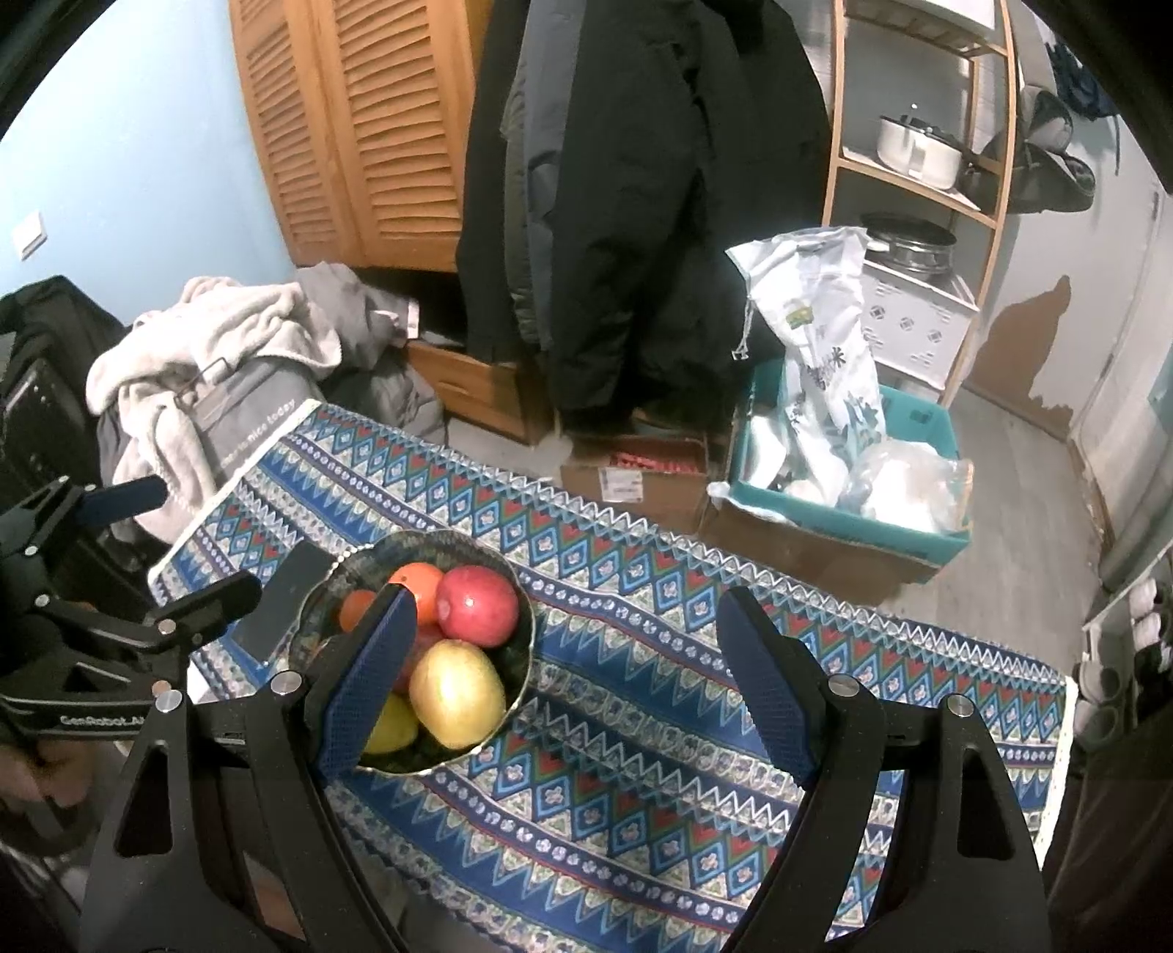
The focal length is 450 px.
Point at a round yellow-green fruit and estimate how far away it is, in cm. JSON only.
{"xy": [458, 696], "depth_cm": 27.5}
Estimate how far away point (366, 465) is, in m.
0.54
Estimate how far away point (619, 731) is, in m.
0.32
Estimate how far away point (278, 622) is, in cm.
40.5
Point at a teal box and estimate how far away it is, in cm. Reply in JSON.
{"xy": [910, 418], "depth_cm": 57.5}
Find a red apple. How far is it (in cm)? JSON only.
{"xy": [478, 607], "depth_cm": 35.1}
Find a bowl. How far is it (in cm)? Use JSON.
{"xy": [368, 567], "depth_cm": 43.2}
